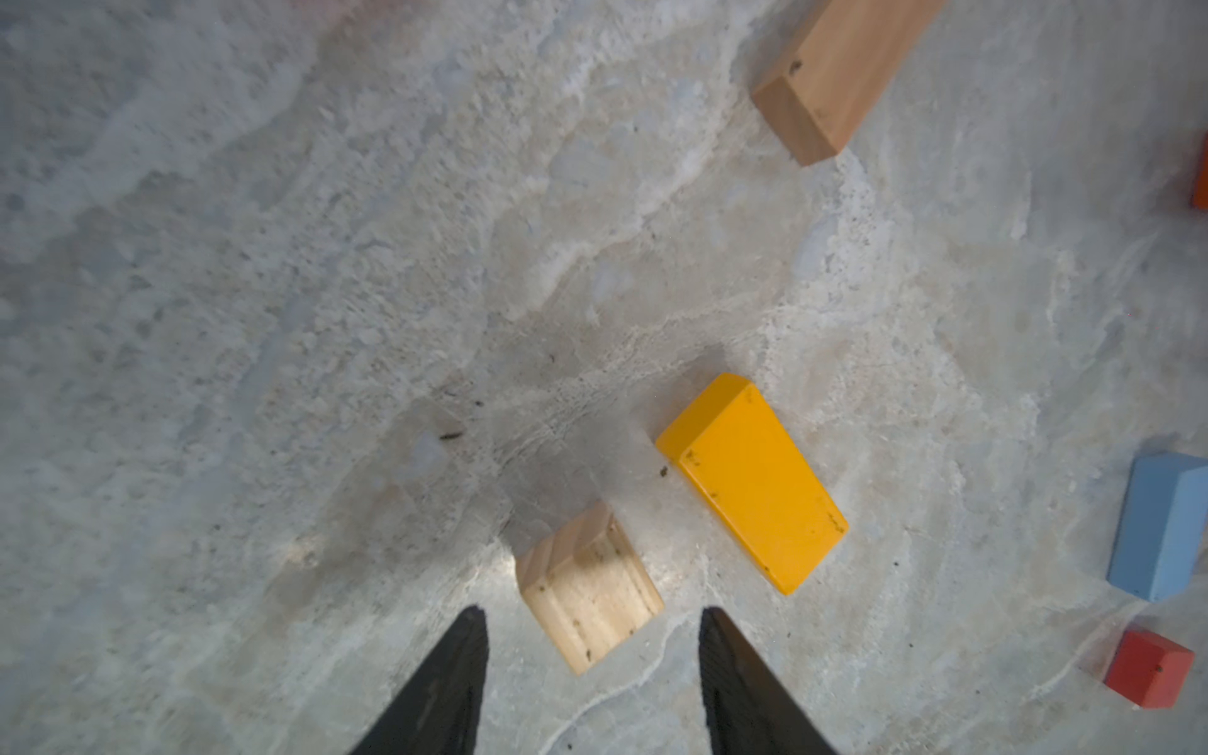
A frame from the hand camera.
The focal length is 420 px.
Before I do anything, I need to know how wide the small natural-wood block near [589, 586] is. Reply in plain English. Best guess: 2.9 cm.
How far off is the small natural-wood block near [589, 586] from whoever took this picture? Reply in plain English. 10.7 cm or so.
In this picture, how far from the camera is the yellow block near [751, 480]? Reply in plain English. It's roughly 11.5 cm from the lens.
